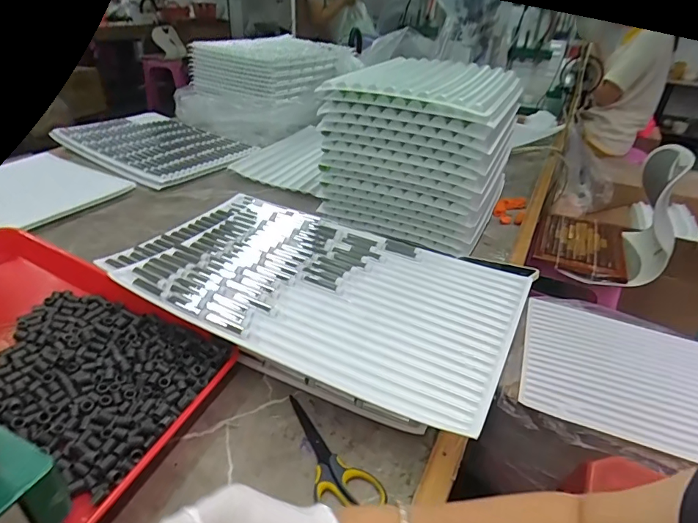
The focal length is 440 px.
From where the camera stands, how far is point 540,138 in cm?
155.4

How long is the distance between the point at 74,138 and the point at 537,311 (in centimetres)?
127.3

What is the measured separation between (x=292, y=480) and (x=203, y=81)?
1.255 meters

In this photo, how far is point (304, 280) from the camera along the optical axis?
61.7 centimetres

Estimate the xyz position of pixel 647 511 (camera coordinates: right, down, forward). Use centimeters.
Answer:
(19.2, 16.2, 28.4)

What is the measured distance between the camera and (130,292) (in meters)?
0.566

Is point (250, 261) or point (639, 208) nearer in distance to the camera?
point (250, 261)

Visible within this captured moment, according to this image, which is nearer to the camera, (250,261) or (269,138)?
(250,261)

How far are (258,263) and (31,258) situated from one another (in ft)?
1.018

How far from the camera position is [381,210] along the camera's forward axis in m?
0.854

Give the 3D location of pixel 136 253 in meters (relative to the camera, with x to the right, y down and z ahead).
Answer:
(-0.322, -0.013, 0.666)

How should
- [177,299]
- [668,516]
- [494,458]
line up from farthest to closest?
[494,458] → [177,299] → [668,516]

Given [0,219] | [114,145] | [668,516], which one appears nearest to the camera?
[668,516]

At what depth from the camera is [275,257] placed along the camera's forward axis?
651 mm

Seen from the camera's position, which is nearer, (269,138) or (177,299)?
(177,299)

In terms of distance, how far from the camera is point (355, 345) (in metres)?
0.510

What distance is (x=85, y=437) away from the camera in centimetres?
44.5

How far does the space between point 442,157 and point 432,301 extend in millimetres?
284

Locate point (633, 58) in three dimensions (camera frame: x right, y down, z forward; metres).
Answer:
(1.445, -1.031, 2.234)

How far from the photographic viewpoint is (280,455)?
471 millimetres

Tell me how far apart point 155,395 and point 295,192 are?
64.2 centimetres

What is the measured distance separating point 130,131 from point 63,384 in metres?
1.001

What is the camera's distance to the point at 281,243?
0.684m
